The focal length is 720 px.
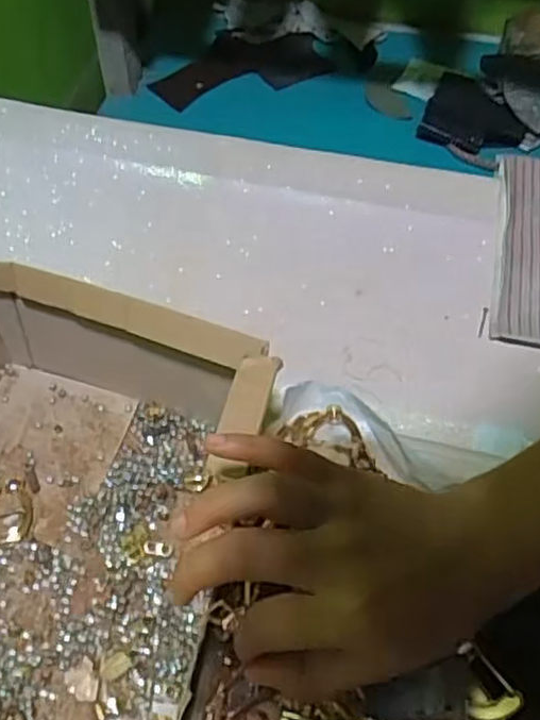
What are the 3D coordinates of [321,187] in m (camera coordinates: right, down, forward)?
(0.043, -0.145, 0.596)

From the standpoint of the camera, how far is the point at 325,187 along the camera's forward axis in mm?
596

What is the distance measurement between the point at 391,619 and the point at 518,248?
36.0 centimetres

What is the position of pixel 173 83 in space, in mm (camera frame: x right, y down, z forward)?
(-128, -368, 918)

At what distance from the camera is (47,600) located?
1.379ft

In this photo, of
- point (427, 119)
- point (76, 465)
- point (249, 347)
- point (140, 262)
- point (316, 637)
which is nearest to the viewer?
point (316, 637)

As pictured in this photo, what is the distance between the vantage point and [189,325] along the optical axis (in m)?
0.407

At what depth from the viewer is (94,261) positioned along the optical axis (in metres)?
0.574

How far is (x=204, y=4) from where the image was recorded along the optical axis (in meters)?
0.990

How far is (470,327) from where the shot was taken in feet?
1.769

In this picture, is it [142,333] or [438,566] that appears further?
[142,333]

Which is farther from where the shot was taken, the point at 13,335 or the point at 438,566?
the point at 13,335

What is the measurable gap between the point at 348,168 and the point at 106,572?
375 millimetres

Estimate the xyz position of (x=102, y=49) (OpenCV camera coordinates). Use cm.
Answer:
(-20.4, -38.0, 83.4)

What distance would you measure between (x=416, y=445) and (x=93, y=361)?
21.5 centimetres

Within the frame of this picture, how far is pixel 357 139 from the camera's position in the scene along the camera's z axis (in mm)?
865

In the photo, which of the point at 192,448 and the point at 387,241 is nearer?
the point at 192,448

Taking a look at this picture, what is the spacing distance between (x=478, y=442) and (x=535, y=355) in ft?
0.278

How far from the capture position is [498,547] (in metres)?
0.303

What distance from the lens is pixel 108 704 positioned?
0.387 meters

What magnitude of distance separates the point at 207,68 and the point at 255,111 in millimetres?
115

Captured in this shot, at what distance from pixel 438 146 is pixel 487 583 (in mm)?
627

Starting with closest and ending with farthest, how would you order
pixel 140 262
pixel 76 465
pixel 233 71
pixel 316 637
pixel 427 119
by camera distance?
1. pixel 316 637
2. pixel 76 465
3. pixel 140 262
4. pixel 427 119
5. pixel 233 71
